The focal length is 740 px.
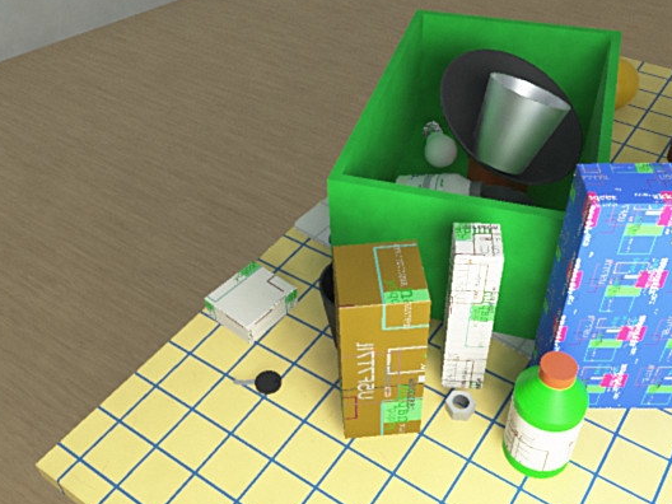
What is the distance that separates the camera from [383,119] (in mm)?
865

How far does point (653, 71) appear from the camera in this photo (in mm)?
1179

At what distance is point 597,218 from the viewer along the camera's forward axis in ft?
1.83

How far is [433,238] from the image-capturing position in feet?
2.41

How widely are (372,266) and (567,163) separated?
1.184 feet

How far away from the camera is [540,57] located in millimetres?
966

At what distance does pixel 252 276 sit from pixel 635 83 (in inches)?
24.66

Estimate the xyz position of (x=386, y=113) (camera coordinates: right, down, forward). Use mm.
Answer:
(59, -163, 873)

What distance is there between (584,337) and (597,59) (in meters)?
0.45

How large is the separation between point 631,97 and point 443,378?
57.3 cm

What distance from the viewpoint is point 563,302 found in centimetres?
63.2

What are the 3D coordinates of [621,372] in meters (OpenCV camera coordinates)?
(0.264, 0.111, 0.687)

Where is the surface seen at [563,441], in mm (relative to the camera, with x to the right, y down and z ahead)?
(194, 161, 633)

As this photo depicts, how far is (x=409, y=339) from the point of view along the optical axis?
0.62 meters

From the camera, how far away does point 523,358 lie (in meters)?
0.78

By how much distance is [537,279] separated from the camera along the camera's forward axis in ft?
2.39
